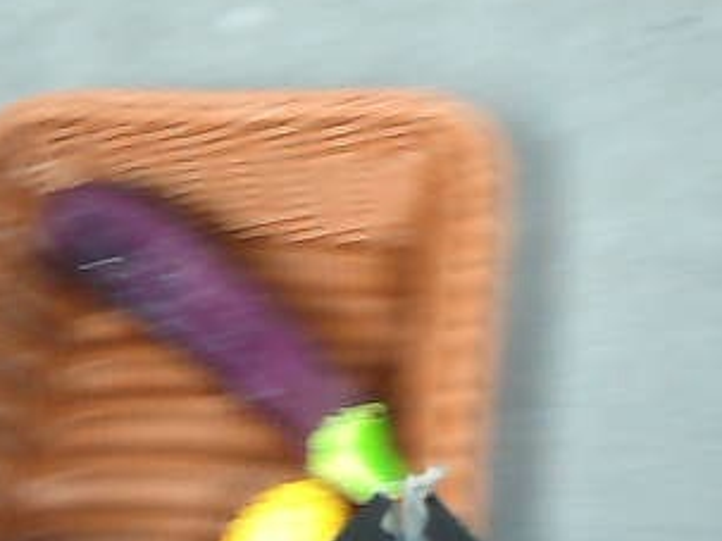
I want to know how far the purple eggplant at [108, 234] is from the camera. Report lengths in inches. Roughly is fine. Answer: 15
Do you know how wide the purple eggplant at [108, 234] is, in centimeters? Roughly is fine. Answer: 3
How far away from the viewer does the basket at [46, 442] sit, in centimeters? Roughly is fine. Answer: 39
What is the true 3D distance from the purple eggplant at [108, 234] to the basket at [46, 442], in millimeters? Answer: 81
